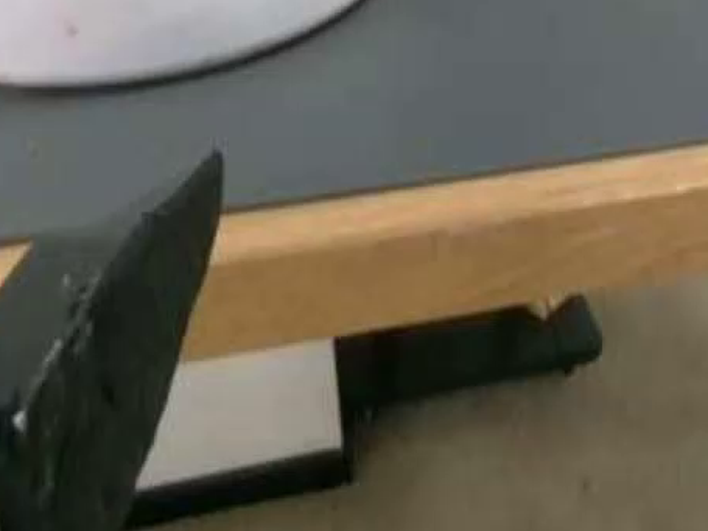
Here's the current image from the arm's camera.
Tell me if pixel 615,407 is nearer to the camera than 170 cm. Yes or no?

yes

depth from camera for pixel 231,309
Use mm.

about 202 mm

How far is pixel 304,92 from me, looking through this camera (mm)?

about 237 mm

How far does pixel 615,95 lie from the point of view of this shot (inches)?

about 8.8 in

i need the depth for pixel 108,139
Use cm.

about 22.5 cm

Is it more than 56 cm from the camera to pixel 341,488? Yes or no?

yes

